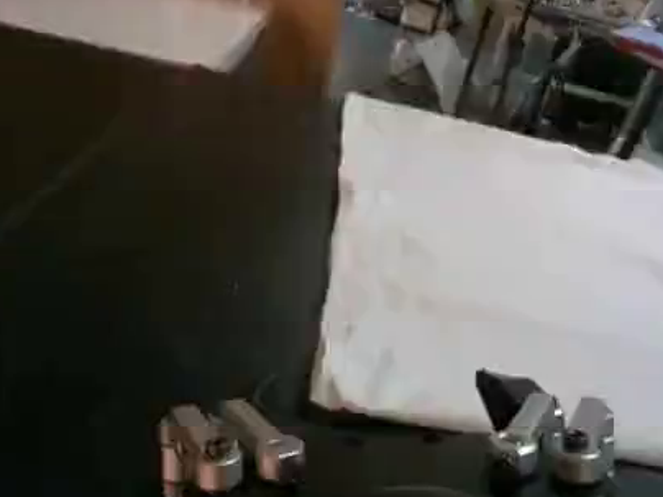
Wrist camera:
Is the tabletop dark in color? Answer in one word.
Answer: Yes
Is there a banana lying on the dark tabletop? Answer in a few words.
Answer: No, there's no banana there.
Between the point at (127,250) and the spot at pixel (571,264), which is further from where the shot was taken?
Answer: the spot at pixel (571,264)
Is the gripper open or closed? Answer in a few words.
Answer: It is open.
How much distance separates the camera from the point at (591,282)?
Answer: 39.6 centimetres
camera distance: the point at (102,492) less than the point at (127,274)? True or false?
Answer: true
